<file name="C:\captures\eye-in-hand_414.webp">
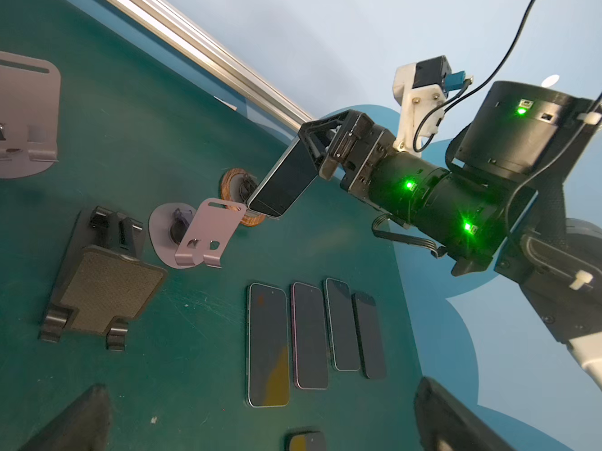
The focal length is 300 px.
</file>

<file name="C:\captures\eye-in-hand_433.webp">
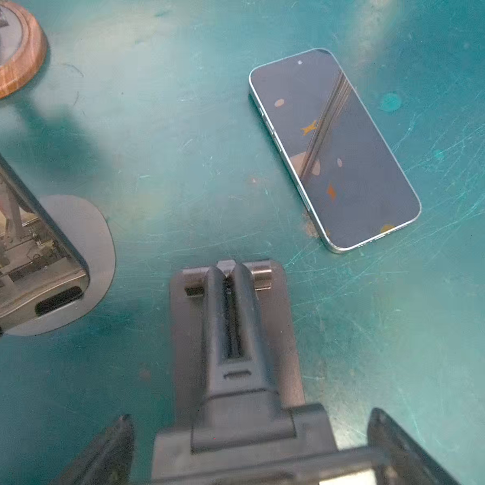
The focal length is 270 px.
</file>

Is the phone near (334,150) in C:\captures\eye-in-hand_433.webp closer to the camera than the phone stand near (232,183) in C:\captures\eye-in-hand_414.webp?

Yes.

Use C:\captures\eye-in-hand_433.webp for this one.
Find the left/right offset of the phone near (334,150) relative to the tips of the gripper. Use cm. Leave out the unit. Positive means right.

6.5

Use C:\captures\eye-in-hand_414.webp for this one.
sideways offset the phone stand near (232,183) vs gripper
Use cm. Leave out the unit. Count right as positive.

-3.9

